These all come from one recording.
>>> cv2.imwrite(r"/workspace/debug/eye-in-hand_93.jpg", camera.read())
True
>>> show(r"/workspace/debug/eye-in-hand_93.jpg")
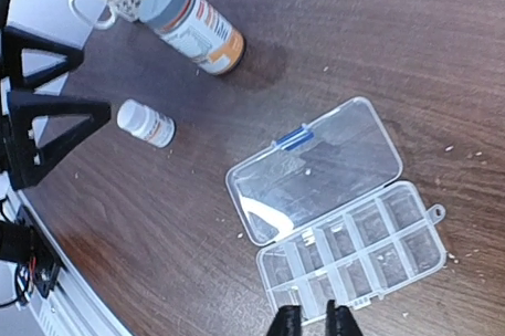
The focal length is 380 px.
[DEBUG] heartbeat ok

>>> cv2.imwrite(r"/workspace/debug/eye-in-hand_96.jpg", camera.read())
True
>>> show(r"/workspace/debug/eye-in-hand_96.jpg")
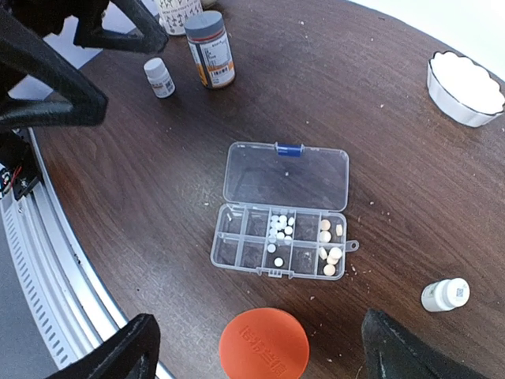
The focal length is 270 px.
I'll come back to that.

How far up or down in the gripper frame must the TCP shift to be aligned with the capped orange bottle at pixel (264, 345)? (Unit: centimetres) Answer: down 4.5
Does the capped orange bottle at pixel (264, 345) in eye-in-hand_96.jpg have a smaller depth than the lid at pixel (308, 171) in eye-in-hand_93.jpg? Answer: Yes.
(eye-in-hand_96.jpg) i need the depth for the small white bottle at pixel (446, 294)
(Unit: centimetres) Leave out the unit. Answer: 17.5
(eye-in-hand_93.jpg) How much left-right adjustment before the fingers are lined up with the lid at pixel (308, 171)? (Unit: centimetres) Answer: left 0.1
